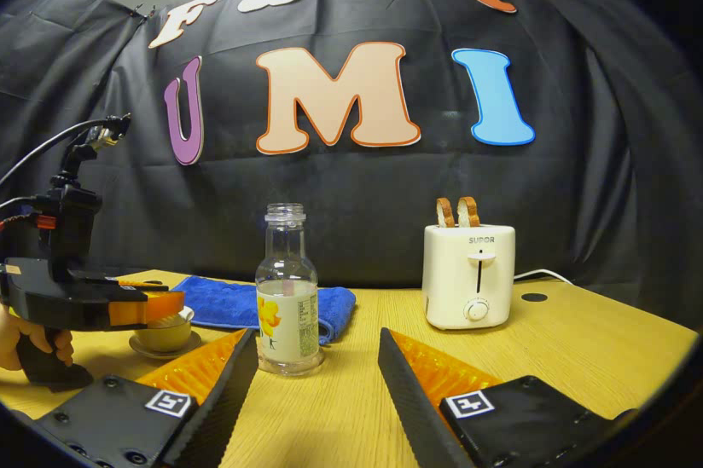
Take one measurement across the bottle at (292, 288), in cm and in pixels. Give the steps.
Physical span ≈ 5.9 cm
Opposite edges: (257, 291), (317, 287)
Span in the image = √((317 - 257)² + (291 - 287)²) = 60 px
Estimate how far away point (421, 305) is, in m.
0.478
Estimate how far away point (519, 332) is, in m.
0.287
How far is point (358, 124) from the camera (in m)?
0.550
